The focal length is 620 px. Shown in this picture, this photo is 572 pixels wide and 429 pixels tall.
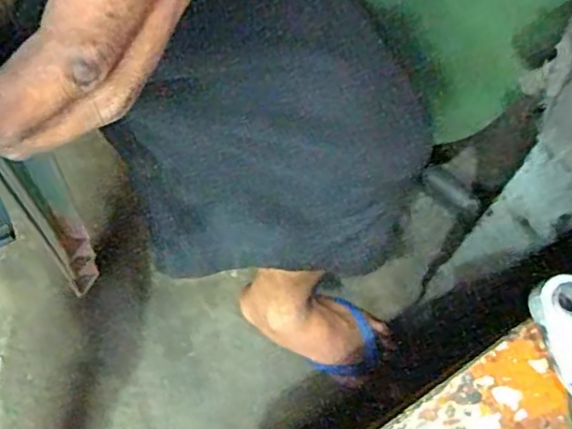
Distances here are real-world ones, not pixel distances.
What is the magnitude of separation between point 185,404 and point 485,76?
551mm

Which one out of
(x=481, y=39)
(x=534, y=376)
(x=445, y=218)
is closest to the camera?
(x=534, y=376)

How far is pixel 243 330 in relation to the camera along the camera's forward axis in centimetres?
86.8

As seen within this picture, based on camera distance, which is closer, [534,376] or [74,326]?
[534,376]

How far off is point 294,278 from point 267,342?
254mm

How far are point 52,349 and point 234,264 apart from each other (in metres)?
0.409

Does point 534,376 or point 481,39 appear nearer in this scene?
point 534,376

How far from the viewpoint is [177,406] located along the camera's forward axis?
80.7 centimetres

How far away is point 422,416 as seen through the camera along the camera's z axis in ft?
1.097

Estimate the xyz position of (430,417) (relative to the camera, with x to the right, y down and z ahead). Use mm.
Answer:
(79, 112, 334)

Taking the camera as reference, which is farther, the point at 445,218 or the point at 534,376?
the point at 445,218

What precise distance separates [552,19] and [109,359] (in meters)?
0.689

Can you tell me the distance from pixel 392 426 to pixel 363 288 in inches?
24.80

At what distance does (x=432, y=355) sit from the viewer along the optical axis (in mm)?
799

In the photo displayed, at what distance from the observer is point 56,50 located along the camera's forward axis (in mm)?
167

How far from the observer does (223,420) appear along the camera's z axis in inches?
31.84

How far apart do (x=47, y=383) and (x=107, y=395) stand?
85 millimetres

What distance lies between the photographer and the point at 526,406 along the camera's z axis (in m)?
0.345

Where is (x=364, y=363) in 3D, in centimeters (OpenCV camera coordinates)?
(10.5, 20.4, 82.4)

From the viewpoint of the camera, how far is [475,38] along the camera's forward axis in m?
0.770

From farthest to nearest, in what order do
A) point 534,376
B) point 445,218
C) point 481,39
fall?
point 445,218, point 481,39, point 534,376

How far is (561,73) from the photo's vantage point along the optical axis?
51.5cm

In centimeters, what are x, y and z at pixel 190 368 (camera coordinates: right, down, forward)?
(-13.4, 21.6, 83.5)
